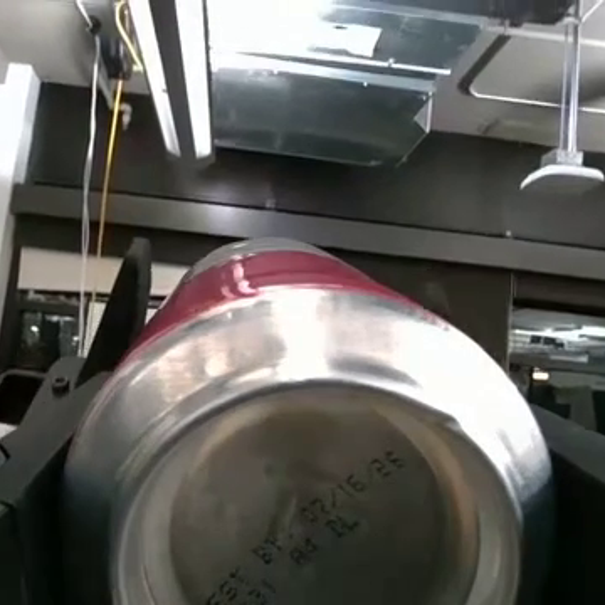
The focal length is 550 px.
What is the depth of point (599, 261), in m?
3.34
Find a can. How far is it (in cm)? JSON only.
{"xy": [308, 468], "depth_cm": 7.2}
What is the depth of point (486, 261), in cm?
335.8
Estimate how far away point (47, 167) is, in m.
3.43
